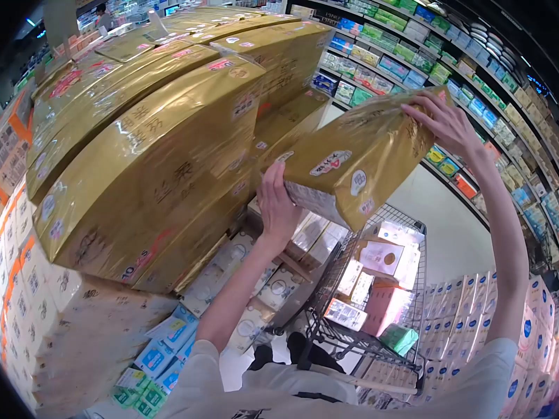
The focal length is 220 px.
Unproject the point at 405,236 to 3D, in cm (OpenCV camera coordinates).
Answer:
(62.4, 13.6, 93.5)

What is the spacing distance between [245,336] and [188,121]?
0.682 metres

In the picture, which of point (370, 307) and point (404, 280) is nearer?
point (404, 280)

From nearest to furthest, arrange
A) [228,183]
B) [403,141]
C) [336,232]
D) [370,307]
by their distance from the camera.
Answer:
[403,141], [228,183], [336,232], [370,307]

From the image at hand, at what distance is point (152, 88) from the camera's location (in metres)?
0.241

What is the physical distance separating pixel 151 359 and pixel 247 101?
849 mm

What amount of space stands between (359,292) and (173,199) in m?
0.857

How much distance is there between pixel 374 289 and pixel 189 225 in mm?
986

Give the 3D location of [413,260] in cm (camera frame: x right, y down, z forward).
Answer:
(64.0, 24.2, 86.3)

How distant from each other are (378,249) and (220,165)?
842 millimetres

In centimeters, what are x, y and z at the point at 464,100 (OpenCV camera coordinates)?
(184.9, -114.5, 135.2)

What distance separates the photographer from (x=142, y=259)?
33.6cm

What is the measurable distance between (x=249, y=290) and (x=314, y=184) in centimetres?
23.3

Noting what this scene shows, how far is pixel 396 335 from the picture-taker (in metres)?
0.662

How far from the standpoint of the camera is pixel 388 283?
3.026 ft

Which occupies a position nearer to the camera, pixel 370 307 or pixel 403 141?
pixel 403 141

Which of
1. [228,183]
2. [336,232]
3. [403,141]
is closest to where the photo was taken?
[403,141]

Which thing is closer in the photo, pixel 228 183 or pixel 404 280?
pixel 228 183

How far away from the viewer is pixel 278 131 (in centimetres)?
59.8

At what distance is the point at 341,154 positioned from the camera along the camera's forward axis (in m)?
0.294

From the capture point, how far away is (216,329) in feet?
1.070

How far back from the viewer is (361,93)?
216.8cm

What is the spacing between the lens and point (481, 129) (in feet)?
4.903
